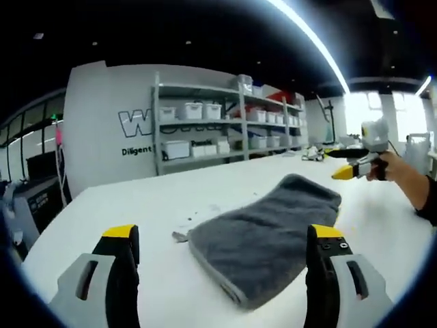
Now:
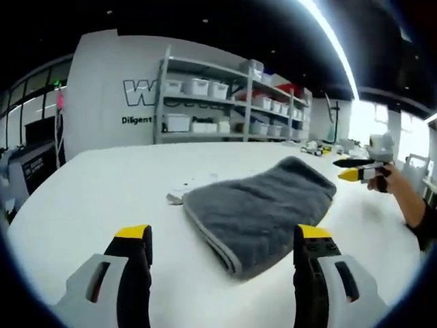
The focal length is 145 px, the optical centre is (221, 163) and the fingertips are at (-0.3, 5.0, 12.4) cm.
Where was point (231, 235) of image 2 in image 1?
[235, 270]
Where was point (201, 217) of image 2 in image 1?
[206, 254]
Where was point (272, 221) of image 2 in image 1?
[273, 250]
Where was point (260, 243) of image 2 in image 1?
[261, 276]
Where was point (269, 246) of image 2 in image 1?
[271, 276]
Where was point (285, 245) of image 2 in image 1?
[288, 272]
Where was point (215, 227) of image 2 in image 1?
[219, 264]
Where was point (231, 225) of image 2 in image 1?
[233, 260]
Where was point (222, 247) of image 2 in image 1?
[227, 282]
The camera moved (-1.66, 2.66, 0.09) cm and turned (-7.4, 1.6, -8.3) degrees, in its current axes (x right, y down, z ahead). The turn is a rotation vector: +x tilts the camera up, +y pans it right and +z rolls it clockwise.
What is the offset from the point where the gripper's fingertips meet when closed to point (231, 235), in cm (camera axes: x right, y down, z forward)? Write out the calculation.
Match in image 1: (235, 270)
Lens distortion: too large to triangulate
Depth ~ 14.7 cm
Right of the camera ~ 1.2 cm
Down from the camera ~ 8.0 cm
From the fingertips = (right, down, depth) - fingertips = (1.2, 8.0, 14.7) - (-0.3, 5.0, 12.4) = (1.5, 3.0, 2.3) cm
Between the fingers? no
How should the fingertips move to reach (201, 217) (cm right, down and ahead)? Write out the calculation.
Match in image 1: (206, 254)
Lens distortion: too large to triangulate
Depth ~ 18.2 cm
Right of the camera ~ -2.5 cm
Down from the camera ~ 7.2 cm
From the fingertips = (right, down, depth) - fingertips = (-2.5, 7.2, 18.2) - (-0.3, 5.0, 12.4) = (-2.2, 2.2, 5.8) cm
Between the fingers? no
